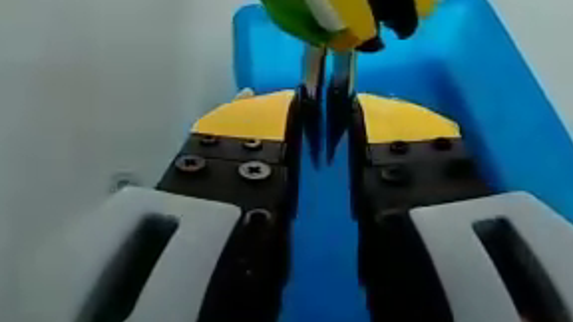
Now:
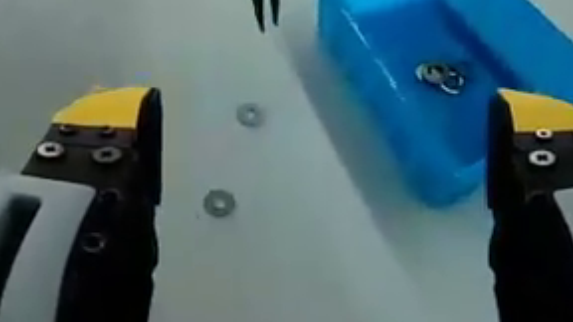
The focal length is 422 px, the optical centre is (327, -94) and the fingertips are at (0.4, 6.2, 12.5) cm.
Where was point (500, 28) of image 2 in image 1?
[514, 141]
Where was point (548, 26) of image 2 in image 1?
out of view
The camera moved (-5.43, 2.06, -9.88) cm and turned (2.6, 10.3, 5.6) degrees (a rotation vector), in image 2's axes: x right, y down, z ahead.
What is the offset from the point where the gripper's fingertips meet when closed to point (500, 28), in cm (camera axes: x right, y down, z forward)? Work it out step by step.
In image 1: (514, 141)
Lens distortion: too large to triangulate
Depth ~ 26.7 cm
Right of the camera ~ 12.0 cm
Down from the camera ~ 8.5 cm
From the fingertips = (right, down, depth) - fingertips = (12.0, 8.5, 26.7) - (0.4, 6.2, 12.5) = (11.6, 2.3, 14.2) cm
Between the fingers? no
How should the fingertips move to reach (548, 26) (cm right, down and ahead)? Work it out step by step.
In image 1: out of view, so can't triangulate
Depth ~ 23.1 cm
Right of the camera ~ 13.8 cm
Down from the camera ~ 7.6 cm
From the fingertips = (right, down, depth) - fingertips = (13.8, 7.6, 23.1) - (0.4, 6.2, 12.5) = (13.4, 1.4, 10.6) cm
Between the fingers? no
